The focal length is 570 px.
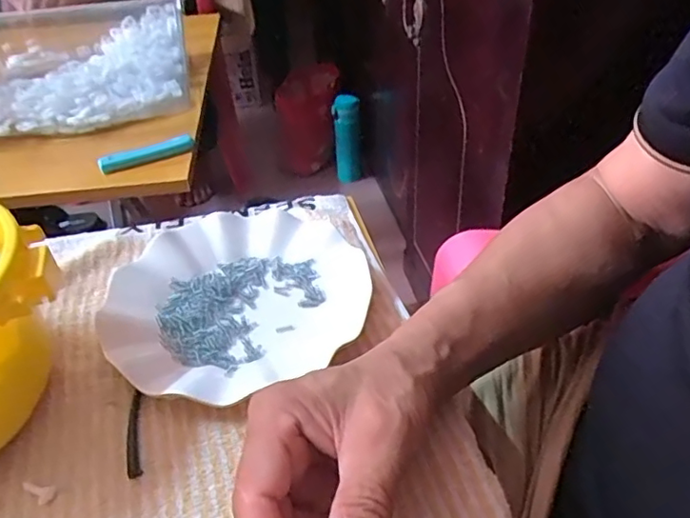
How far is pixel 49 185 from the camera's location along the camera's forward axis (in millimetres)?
564

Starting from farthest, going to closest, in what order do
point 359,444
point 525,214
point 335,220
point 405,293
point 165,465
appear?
point 405,293 > point 335,220 > point 525,214 > point 165,465 > point 359,444

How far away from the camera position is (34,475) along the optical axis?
31.2cm

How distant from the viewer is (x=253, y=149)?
1.559 m

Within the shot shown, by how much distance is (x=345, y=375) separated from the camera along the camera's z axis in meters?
0.262

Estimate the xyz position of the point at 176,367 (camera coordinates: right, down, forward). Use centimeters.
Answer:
(-10.7, 6.9, 35.9)

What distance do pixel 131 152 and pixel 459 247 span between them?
0.352m

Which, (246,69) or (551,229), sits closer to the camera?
(551,229)

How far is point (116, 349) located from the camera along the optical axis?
357mm

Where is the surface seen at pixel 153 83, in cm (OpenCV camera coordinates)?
(-23.4, -21.5, 69.1)

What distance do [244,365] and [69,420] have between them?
0.109 m

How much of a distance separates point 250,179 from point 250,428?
1401 mm

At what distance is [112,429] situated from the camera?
0.336 m

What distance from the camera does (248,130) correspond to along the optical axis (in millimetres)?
1542

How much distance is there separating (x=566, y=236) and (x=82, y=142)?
1.738 ft

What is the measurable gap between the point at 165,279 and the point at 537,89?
36.6 cm

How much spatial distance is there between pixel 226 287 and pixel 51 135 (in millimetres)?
368

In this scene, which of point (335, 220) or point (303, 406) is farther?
point (335, 220)

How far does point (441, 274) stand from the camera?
0.491m

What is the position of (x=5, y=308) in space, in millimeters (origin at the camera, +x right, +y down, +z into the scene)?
(-169, 25, 282)

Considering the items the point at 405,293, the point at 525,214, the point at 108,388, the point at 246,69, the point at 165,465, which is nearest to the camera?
the point at 165,465

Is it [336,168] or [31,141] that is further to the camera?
[336,168]

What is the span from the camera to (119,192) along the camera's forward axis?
22.85 inches
